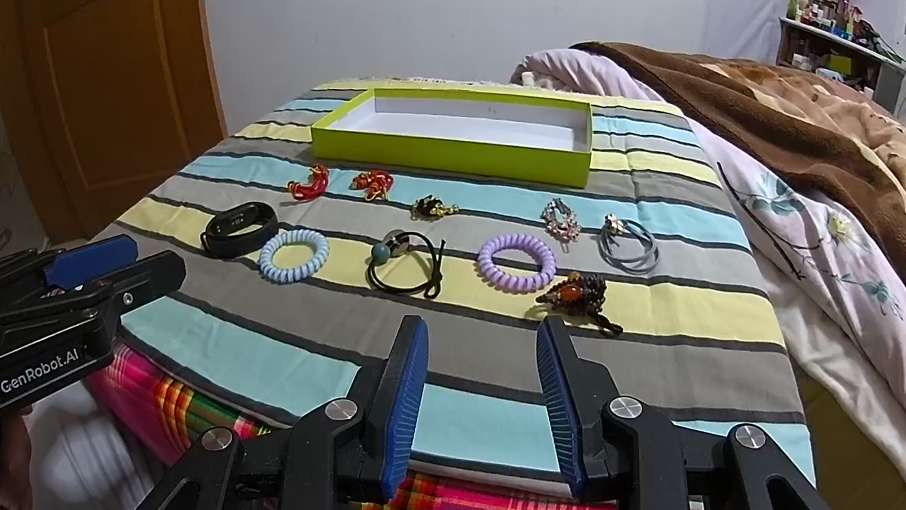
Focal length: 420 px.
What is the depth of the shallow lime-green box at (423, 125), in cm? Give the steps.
Physical span ≈ 29.7 cm
Edge pixels: (324, 115), (590, 142)
Apparent span = √((590 − 324)² + (142 − 115)²) = 267 px
Depth = focal length × physical span / apparent span = 420 × 29.7 / 267 = 46.7 cm
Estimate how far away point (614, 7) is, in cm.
150.2
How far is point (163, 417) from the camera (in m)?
0.170
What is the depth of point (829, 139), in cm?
55.1
